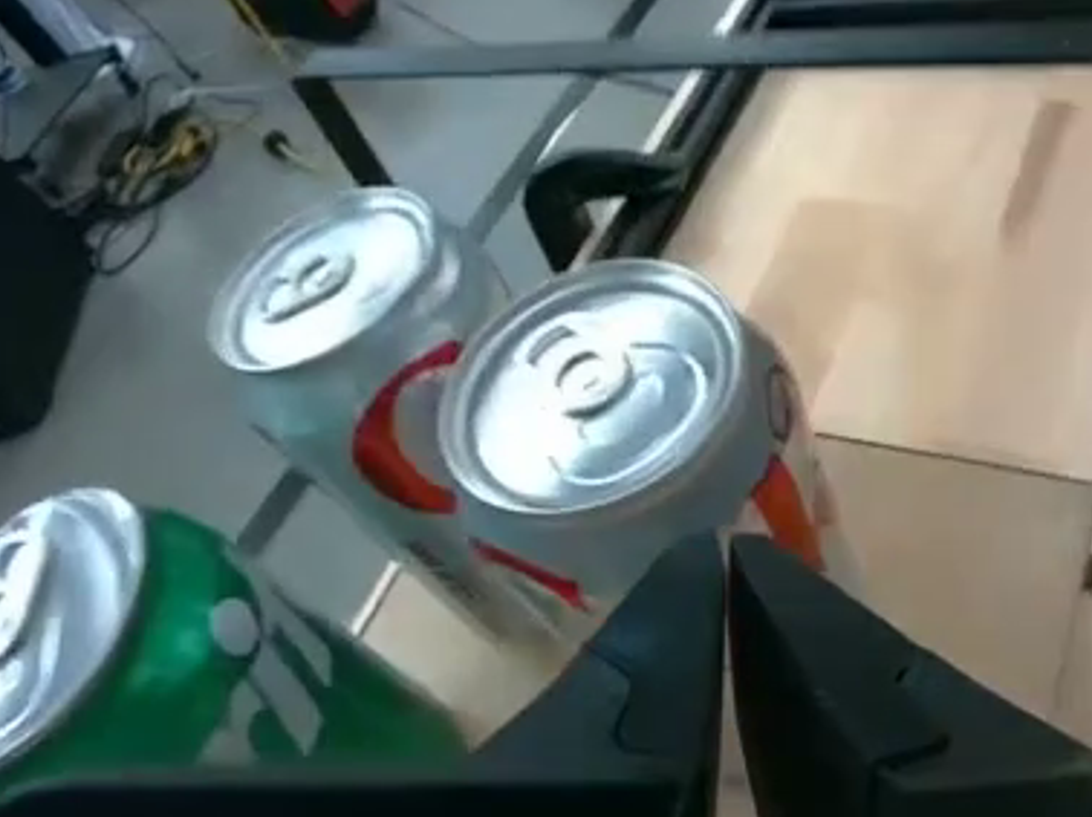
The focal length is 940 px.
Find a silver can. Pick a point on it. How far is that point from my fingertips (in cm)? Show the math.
Where the fingertips would meet: pixel (725, 570), depth ≈ 11.0 cm
Silver can: pixel (625, 428), depth ≈ 15.0 cm
Ahead = object depth − fingertip depth = 15.0 − 11.0 = 4.0 cm
Right of the fingertips ≈ -1.2 cm
Down from the fingertips ≈ -1.6 cm
Total distance = √(ahead² + right² + down²) = √(4.0² + (-1.2)² + (-1.6)²) = 4.5 cm
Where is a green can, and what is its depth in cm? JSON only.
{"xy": [99, 653], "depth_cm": 15.6}
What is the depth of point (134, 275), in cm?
223.5
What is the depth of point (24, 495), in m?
1.863
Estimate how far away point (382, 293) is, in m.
0.191
